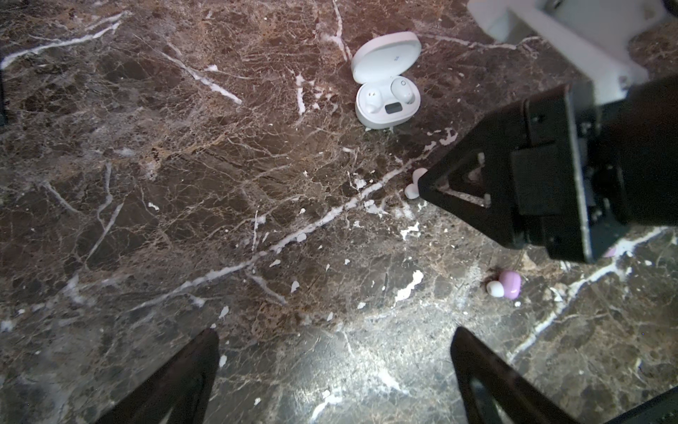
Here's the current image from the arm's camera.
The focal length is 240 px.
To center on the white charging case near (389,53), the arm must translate right.
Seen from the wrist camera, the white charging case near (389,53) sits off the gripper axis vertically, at 10.3 centimetres up.
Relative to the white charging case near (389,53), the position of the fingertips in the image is lower.
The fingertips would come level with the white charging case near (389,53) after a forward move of 16.0 centimetres.
